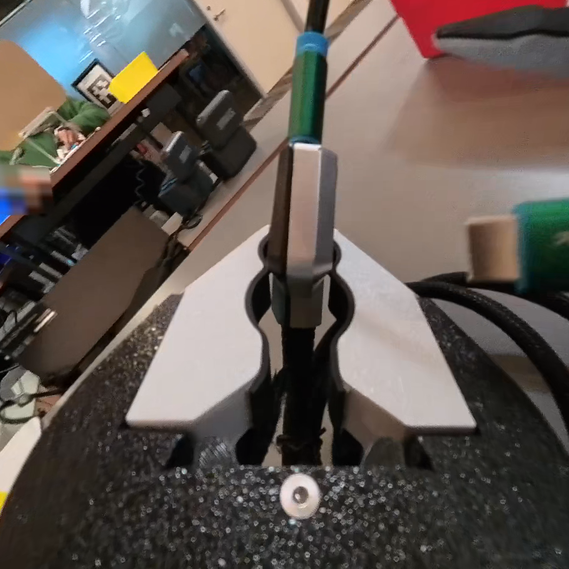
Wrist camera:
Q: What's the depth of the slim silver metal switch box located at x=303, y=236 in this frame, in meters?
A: 0.089 meters
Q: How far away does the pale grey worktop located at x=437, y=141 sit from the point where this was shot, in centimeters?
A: 24.1 centimeters
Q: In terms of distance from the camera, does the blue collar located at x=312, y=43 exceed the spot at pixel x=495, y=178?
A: no
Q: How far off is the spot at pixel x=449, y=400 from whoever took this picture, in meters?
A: 0.068 meters
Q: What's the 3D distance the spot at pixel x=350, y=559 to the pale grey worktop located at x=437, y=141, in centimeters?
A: 26.6 centimeters
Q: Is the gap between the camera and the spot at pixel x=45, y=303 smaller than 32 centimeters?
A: no
